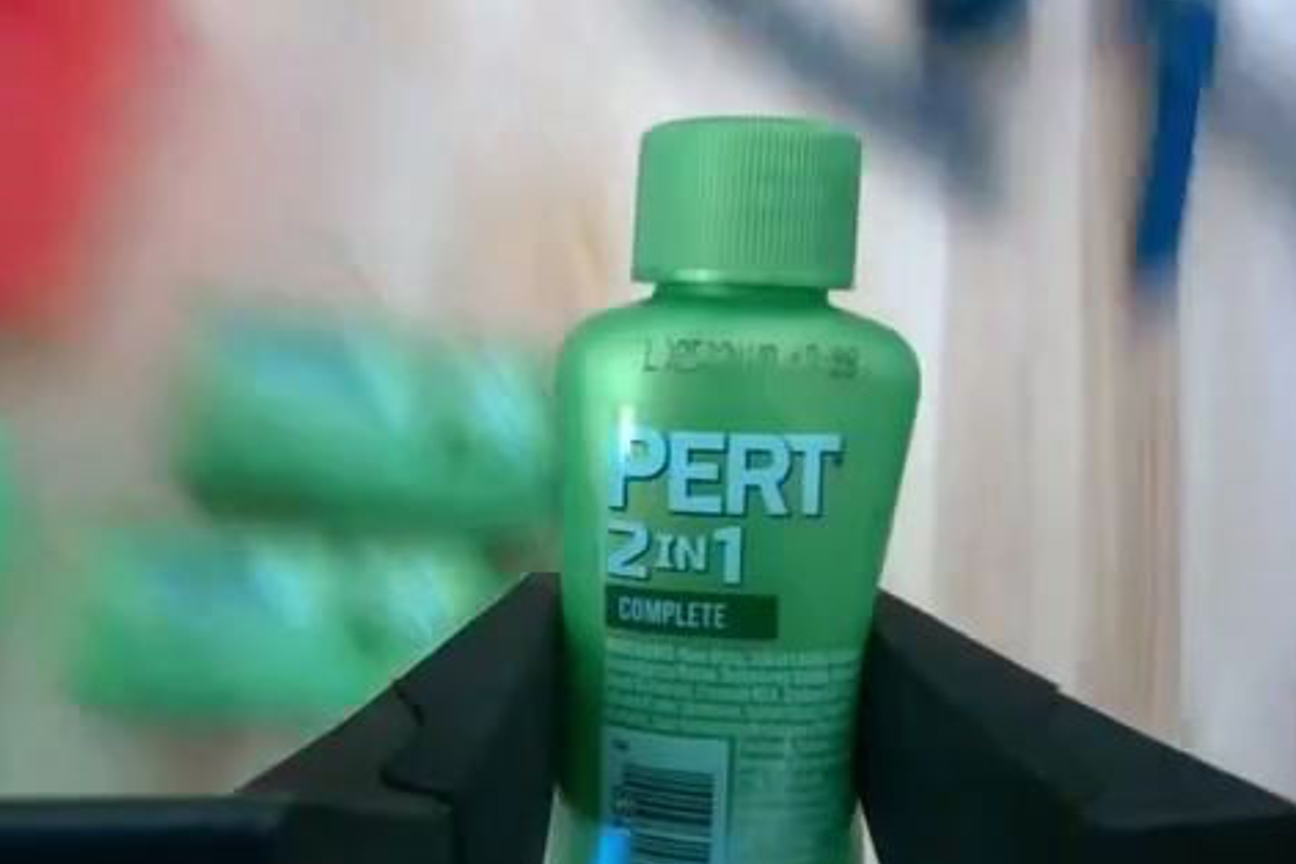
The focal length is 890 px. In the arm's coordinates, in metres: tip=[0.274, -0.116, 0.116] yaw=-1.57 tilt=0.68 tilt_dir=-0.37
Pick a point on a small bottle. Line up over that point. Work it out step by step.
Small bottle: pixel (733, 532)
Spot straight below the gripper: (698, 615)
Error right in the picture: about -0.008 m, ignoring height (the point only appears right of the landing spot because of the viewpoint)
Error up in the picture: about 0.004 m
Picture right, in the arm's axes = (cos(yaw), sin(yaw)) = (cos(-1.57), sin(-1.57)) = (0.001, -1.000)
Picture up, in the arm's axes = (-sin(yaw), cos(yaw)) = (1.000, 0.001)
Move = error right * picture right + error up * picture up = -0.008 * (0.001, -1.000) + 0.004 * (1.000, 0.001) = (0.004, 0.008) m
New position = tip + move = (0.274, -0.116) + (0.004, 0.008) = (0.278, -0.108) m
Length of the move = sqrt(0.004^2 + 0.008^2) = 0.009 m
Lined up before the move (within 0.02 m)? 0.009 < 0.02, so yes
